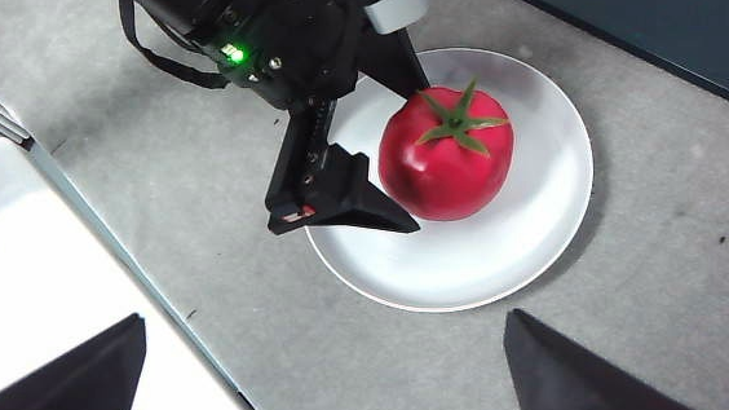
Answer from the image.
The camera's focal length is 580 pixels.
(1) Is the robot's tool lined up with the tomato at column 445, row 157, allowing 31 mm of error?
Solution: No.
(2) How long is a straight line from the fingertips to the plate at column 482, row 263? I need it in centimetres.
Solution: 25.1
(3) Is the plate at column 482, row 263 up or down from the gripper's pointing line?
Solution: down
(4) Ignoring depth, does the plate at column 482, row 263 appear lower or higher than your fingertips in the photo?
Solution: Higher.
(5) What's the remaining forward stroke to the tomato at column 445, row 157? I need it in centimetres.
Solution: 18.6
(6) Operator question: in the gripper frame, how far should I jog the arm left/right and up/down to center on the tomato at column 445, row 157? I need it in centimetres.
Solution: right: 6.2, then down: 2.2
